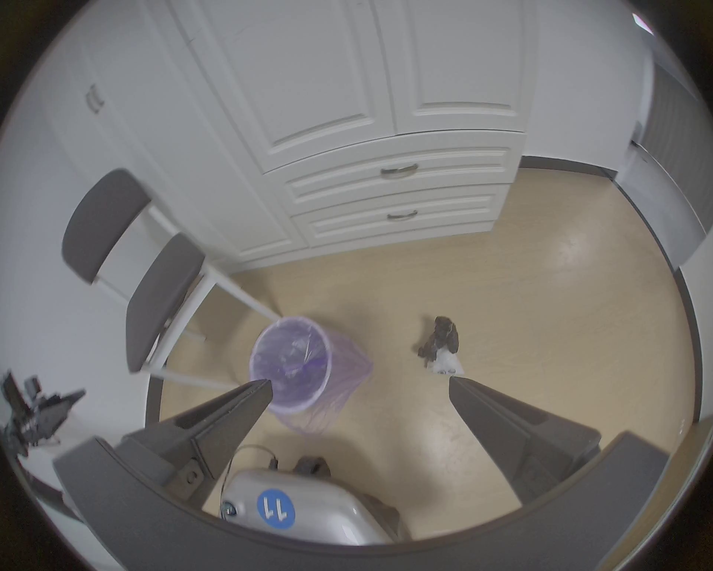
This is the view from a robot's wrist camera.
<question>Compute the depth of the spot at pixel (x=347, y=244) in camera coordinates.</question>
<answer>81.1 cm</answer>
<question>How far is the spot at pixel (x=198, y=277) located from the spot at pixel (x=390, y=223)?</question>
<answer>65.6 cm</answer>
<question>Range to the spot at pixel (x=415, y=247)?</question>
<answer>78.3 cm</answer>
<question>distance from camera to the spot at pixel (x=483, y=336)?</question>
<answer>55.0 cm</answer>
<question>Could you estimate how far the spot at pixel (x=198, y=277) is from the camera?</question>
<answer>42.9 cm</answer>
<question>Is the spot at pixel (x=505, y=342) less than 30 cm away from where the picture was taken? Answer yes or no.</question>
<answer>No</answer>
